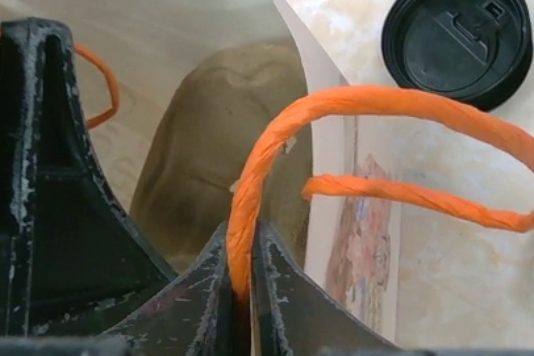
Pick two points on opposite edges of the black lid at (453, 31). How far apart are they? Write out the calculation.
Real size ~ 9.4 cm
Edges: (390, 13), (531, 53)
Apparent size = sqrt((531 - 390)**2 + (53 - 13)**2) = 147 px
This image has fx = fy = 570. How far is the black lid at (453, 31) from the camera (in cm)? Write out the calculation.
Depth = focal length * real size / apparent size = 570 * 9.4 / 147 = 36.4 cm
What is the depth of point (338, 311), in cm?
8.8
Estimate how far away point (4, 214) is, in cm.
13.2
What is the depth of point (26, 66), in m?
0.128
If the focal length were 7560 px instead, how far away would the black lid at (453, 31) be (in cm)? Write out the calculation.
Depth = focal length * real size / apparent size = 7560 * 9.4 / 147 = 483.4 cm
